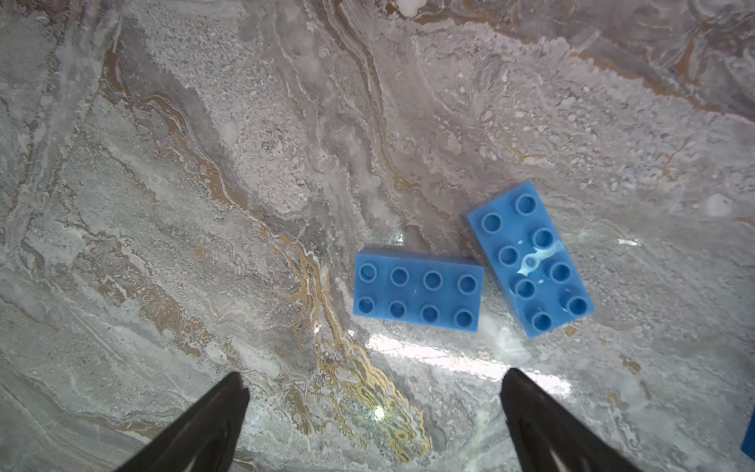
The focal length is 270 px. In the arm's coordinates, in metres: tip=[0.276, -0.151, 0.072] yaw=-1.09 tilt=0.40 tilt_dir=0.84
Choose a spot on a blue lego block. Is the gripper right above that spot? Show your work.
Blue lego block: pixel (420, 289)
Where the gripper would land: (390, 313)
Gap right in the image ≈ 0.017 m
Gap up in the image ≈ 0.020 m
Image right, in the arm's axes = (cos(yaw), sin(yaw)) = (cos(-1.09), sin(-1.09)) = (0.462, -0.887)
Image up, in the arm's axes = (-sin(yaw), cos(yaw)) = (0.887, 0.462)
Move = gap right × image right + gap up × image up = 0.017 × (0.462, -0.887) + 0.020 × (0.887, 0.462) = (0.026, -0.006) m
Goal = tip + move = (0.276, -0.151) + (0.026, -0.006) = (0.302, -0.157) m
Distance to move = √(0.026² + (-0.006)²) = 0.027 m
Lined up (within 0.02 m)? 0.027 ≥ 0.02, so no
